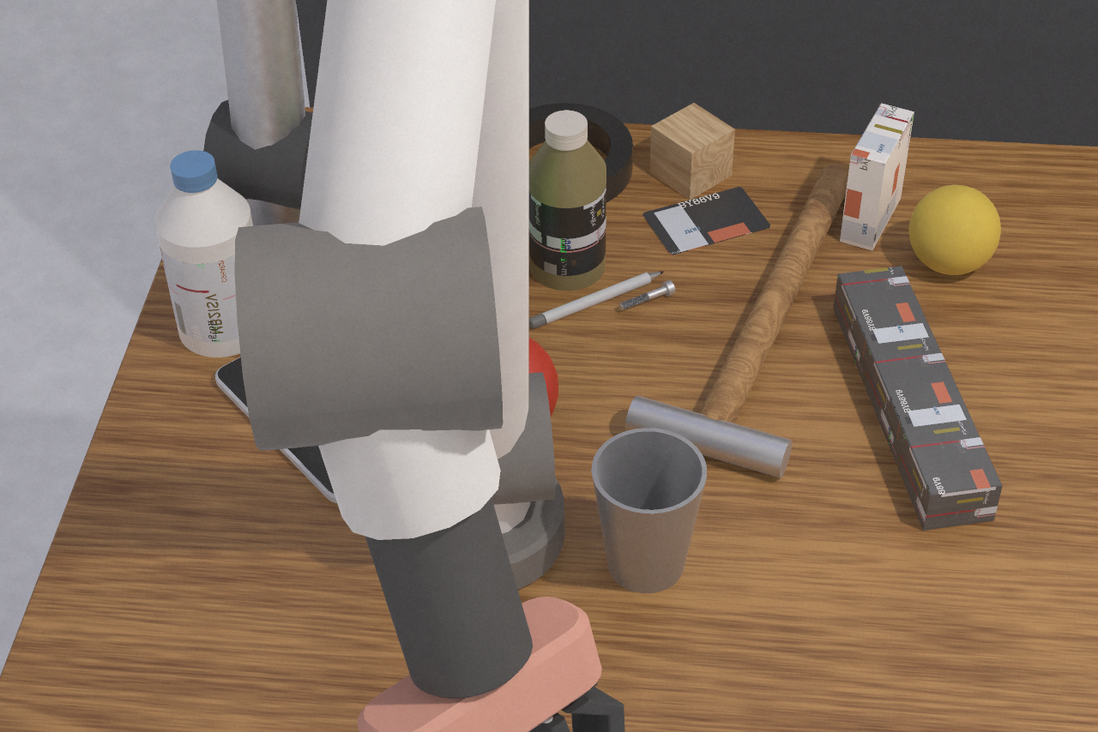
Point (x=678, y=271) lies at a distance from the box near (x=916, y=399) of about 0.2 metres.
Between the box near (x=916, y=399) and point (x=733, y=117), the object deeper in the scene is point (x=733, y=117).
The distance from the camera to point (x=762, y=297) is 1.3 metres.
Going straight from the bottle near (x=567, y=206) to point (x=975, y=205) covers 0.3 metres.
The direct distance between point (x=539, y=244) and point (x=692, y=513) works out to 0.3 metres.
